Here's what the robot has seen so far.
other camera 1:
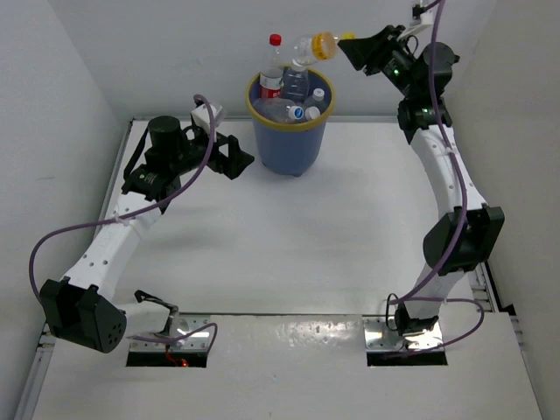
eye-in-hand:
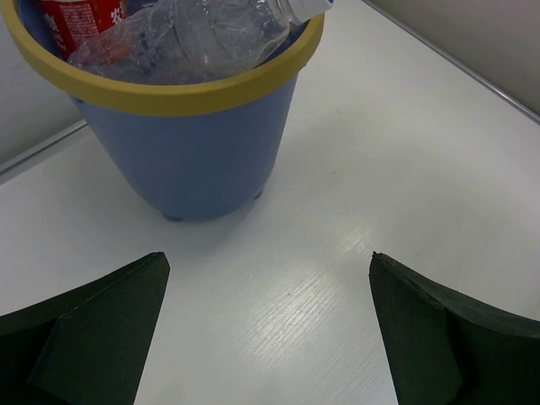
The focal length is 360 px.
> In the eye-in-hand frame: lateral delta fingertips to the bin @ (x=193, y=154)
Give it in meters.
left by 0.069
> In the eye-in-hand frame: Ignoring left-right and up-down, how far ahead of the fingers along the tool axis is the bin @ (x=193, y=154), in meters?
0.160
